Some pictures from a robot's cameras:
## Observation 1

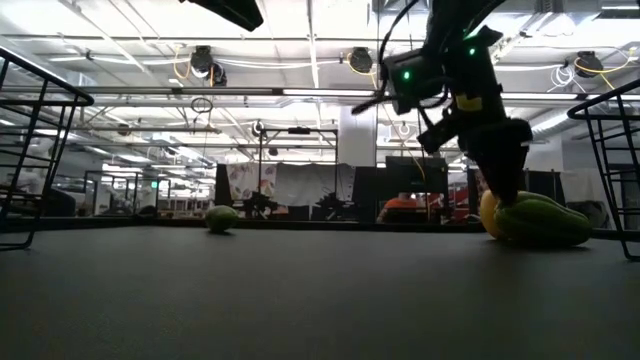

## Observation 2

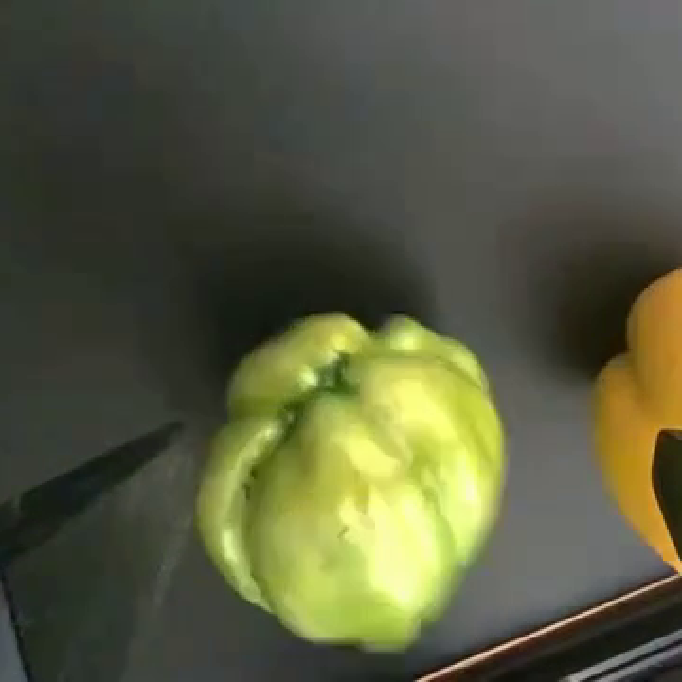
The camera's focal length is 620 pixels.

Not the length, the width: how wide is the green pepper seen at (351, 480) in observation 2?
5.9 centimeters
